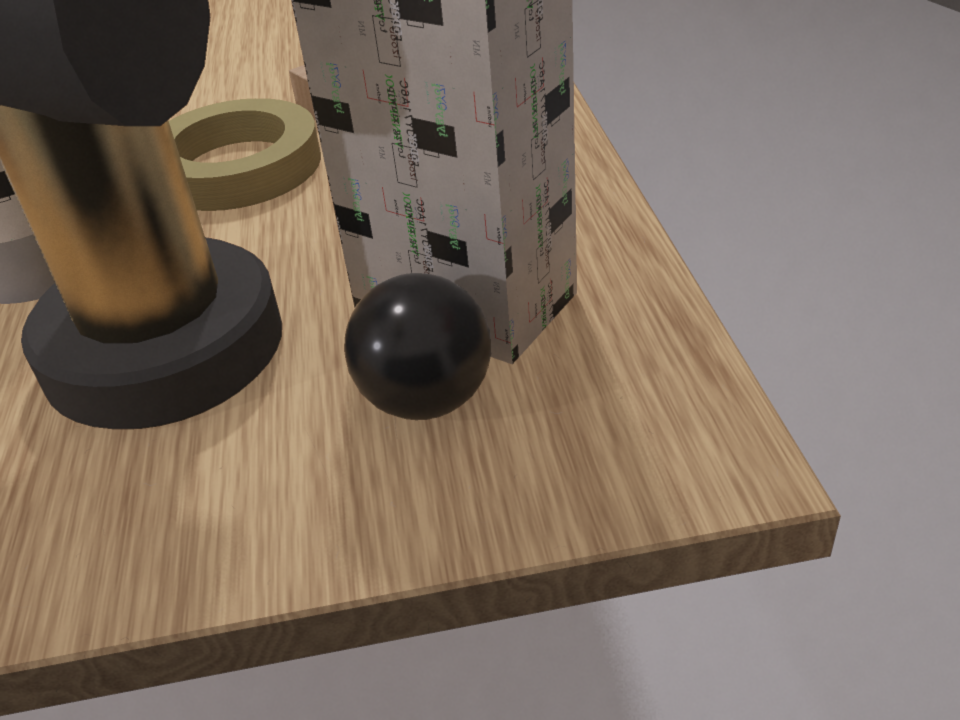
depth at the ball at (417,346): 15.5 inches
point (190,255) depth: 17.4 inches
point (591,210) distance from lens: 22.4 inches
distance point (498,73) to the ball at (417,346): 4.5 inches
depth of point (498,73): 14.6 inches
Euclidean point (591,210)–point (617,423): 7.3 inches
